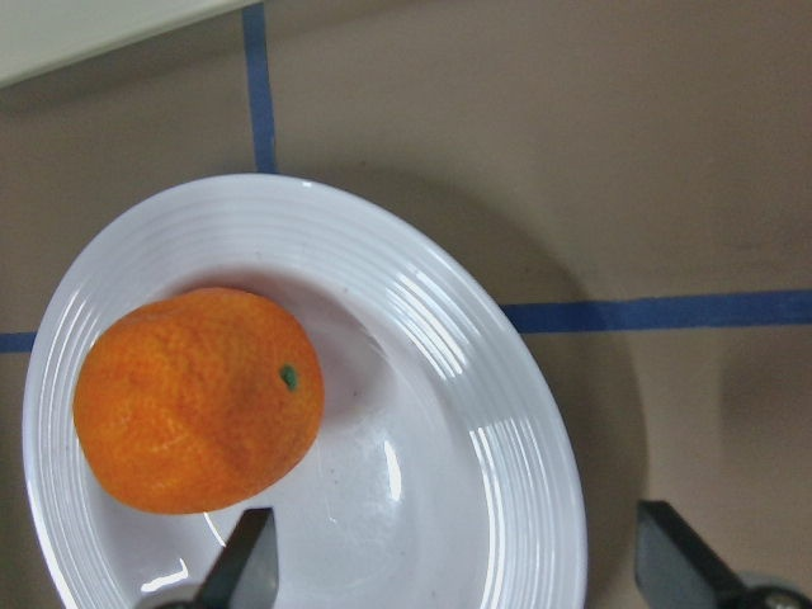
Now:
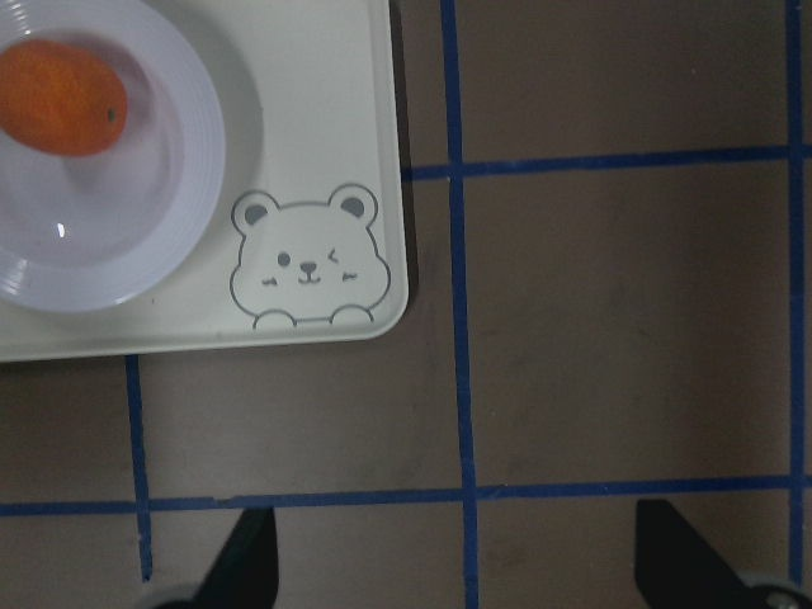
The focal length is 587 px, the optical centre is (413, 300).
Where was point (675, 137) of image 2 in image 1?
out of view
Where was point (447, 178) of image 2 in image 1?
out of view
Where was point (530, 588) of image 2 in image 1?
out of view
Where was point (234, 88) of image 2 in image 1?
out of view
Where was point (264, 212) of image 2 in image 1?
out of view
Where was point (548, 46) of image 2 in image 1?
out of view
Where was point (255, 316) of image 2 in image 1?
out of view
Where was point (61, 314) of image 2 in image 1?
out of view
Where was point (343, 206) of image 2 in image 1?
out of view
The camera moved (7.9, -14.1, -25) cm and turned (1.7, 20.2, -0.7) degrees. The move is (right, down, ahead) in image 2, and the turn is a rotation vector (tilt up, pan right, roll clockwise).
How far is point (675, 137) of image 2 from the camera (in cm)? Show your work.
In image 1: out of view, so can't triangulate
Depth by eye ≈ 41.5 cm
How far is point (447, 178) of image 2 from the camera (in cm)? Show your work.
In image 1: out of view, so can't triangulate
Depth by eye ≈ 42.2 cm
